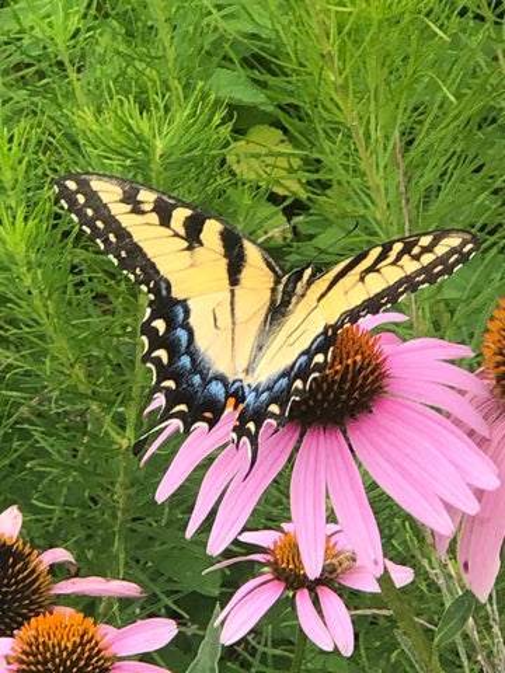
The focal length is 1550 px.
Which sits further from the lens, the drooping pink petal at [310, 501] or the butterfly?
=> butterfly
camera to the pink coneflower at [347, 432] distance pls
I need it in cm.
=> 33
